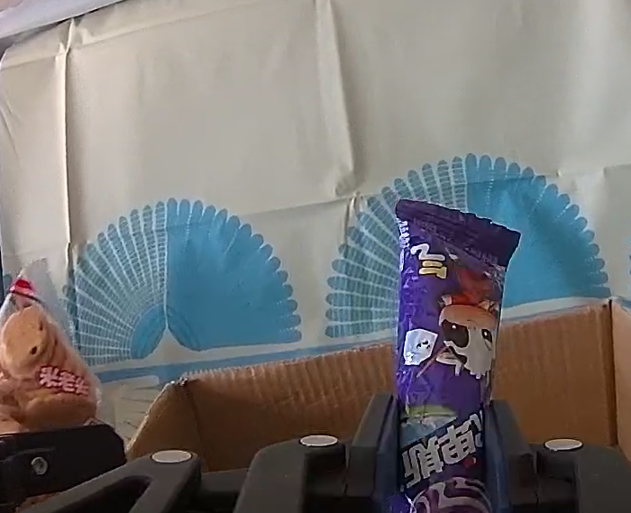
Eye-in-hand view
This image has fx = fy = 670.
- Tell me how far it is between the point at <296, 154> and the point at <416, 40>. Report lengths in centimeters. Tell me briefly.
- roughly 16.3 centimeters
- Distance from the point at <475, 67> to the point at <261, 418> in centimeters? Tell me briefly.
- That's roughly 40.2 centimeters.
- What depth does the camera see the point at <261, 418> at in centimeters? Tell me briefly.
- 41.3 centimeters, roughly.
- The point at <296, 154> is how far from the camera in centimeters? Tell me briefly.
- It's roughly 65.3 centimeters from the lens.
- The point at <475, 67> closer than the point at <426, 331>? Answer yes or no.
- no
- Distance of the point at <416, 40> from the lens in centimeters? Tell me briefly.
- About 63.2 centimeters from the camera.
- Is distance camera to the point at <88, 231> smaller than 200 centimeters? Answer yes or no.
- yes
